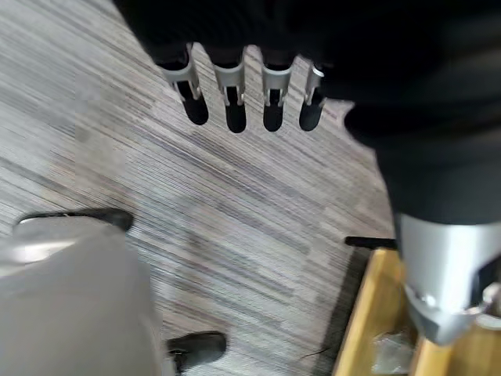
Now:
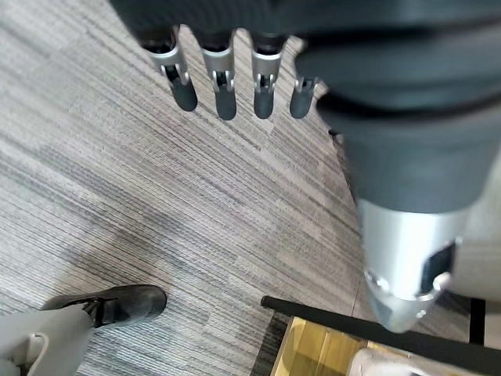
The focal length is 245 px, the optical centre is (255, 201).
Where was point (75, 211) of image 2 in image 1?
[218, 181]
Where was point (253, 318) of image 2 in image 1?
[339, 251]
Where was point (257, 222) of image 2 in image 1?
[337, 179]
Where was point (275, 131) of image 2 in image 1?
hidden
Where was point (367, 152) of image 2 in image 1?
on the gripper
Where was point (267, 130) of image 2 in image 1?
hidden
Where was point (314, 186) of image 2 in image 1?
hidden
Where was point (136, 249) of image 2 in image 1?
[258, 205]
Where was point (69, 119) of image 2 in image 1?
hidden
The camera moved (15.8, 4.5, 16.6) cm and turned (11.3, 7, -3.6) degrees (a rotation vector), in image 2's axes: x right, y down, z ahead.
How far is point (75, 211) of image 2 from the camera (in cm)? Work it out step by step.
In image 1: (218, 181)
Lens distortion: small
With the camera's turn undone = (218, 181) rotated by (-11.3, -7, 3.6) degrees = (186, 226)
Disparity in x = 186 - 75 = 111 px
Pixels from centre = 186 - 255 = -69 px
Depth = (focal length * move right - pixels from centre * move ahead) / disparity = (245 * 15.8 - (-69) * 16.6) / 111 = (3871 - (-1145.4)) / 111 = 5016.4 / 111 = 45.2 cm
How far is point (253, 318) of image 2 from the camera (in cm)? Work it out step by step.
In image 1: (339, 251)
Lens distortion: small
With the camera's turn undone = (339, 251) rotated by (-11.3, -7, 3.6) degrees = (306, 306)
Disparity in x = 306 - 253 = 53 px
Pixels from centre = 306 - 255 = 51 px
Depth = (focal length * move right - pixels from centre * move ahead) / disparity = (245 * 15.8 - 51 * 16.6) / 53 = (3871 - 846.6) / 53 = 3024.4 / 53 = 57.1 cm
